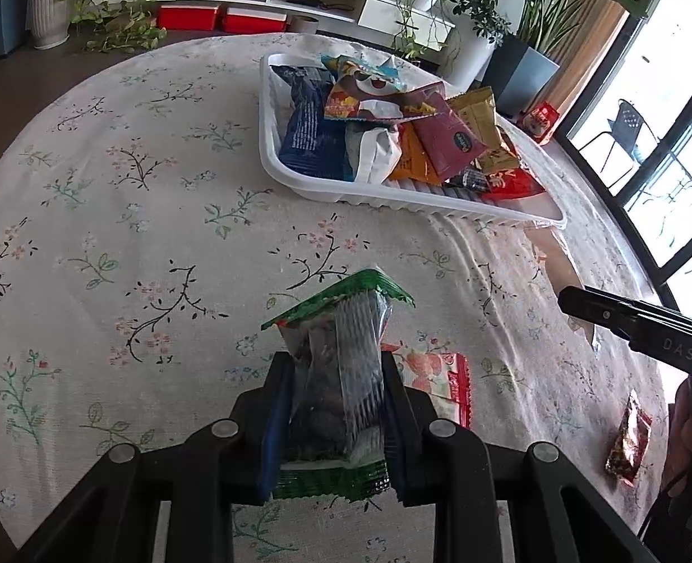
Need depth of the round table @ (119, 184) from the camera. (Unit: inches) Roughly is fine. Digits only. 7
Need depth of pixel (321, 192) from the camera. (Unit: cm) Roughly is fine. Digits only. 20
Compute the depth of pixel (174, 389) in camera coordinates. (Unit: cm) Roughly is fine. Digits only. 13
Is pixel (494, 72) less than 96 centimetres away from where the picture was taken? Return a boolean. false
